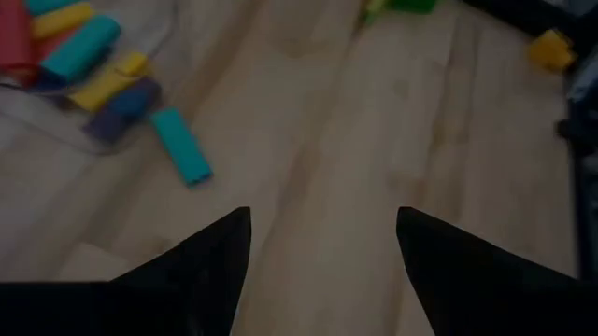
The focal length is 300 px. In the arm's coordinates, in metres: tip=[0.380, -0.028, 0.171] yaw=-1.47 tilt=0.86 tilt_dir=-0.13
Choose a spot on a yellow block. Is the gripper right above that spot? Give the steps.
Yellow block: at (117, 77)
Spot straight below the gripper: (264, 282)
Gap right in the image ≈ -0.150 m
Gap up in the image ≈ 0.170 m
Image right, in the arm's axes = (cos(yaw), sin(yaw)) = (cos(-1.47), sin(-1.47)) = (0.101, -0.995)
Image up, in the arm's axes = (-sin(yaw), cos(yaw)) = (0.995, 0.101)
Move = gap right * image right + gap up * image up = -0.150 * (0.101, -0.995) + 0.170 * (0.995, 0.101) = (0.154, 0.166) m
Goal = tip + move = (0.380, -0.028) + (0.154, 0.166) = (0.534, 0.138) m
Distance to move = sqrt(0.154^2 + 0.166^2) = 0.226 m
Lined up (within 0.02 m)? 0.226 >= 0.02, so no
